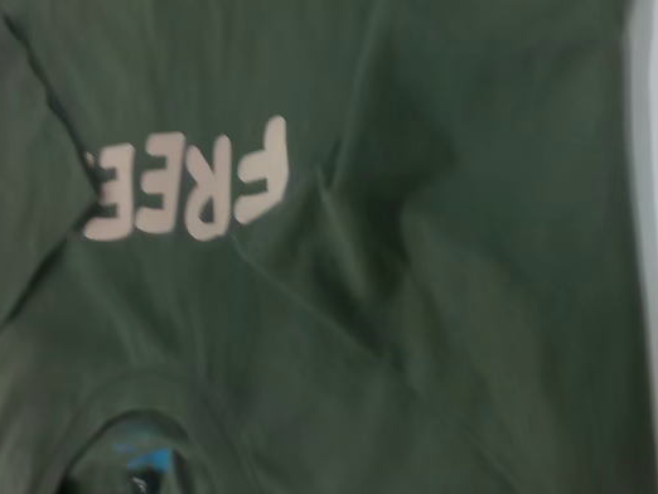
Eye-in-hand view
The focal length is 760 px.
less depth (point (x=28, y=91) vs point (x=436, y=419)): point (x=436, y=419)
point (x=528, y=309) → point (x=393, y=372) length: 6.3 cm
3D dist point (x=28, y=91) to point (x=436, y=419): 36.9 cm
